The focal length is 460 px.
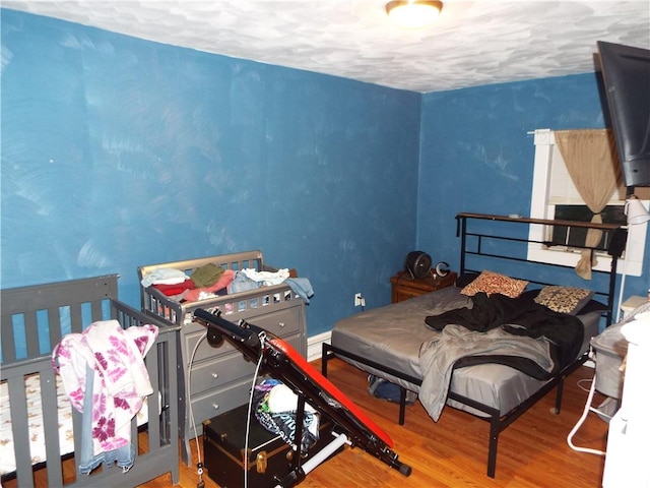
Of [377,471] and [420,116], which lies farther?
[420,116]

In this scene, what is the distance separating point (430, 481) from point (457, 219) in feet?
8.64

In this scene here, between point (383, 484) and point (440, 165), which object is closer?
point (383, 484)

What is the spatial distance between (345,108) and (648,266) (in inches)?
104

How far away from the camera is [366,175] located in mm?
4141

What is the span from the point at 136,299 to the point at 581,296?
3.08 meters

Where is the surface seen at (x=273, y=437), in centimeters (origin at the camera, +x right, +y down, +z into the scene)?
(-25, 94, 222)

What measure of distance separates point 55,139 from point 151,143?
20.4 inches

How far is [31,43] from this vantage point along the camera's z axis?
2.29 meters

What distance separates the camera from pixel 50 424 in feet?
6.09

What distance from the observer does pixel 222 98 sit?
3.06 m

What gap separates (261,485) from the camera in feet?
7.13

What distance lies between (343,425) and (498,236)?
289 cm

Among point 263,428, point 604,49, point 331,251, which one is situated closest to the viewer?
point 604,49

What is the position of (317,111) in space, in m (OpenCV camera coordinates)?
(-0.06, -1.05, 3.63)

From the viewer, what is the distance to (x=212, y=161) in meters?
3.06

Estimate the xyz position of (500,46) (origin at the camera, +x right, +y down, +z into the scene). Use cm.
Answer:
(107, -121, 279)

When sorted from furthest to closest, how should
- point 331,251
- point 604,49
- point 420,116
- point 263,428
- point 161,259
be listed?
point 420,116 > point 331,251 > point 161,259 > point 263,428 > point 604,49

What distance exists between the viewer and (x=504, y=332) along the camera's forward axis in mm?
2865

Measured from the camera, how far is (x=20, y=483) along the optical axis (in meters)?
1.79

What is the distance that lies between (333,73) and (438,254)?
6.84 feet

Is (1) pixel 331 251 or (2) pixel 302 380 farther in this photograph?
(1) pixel 331 251

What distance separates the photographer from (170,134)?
2842 millimetres
